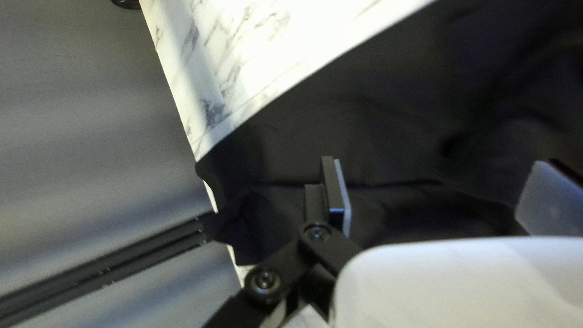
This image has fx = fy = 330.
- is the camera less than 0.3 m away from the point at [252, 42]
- No
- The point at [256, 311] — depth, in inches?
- Around 3.4 in
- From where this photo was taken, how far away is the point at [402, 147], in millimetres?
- Around 273 mm
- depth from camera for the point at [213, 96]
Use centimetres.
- Around 48.5 cm
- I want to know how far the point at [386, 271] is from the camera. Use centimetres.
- Around 7.1 cm
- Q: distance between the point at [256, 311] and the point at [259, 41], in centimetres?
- Around 34.8 cm
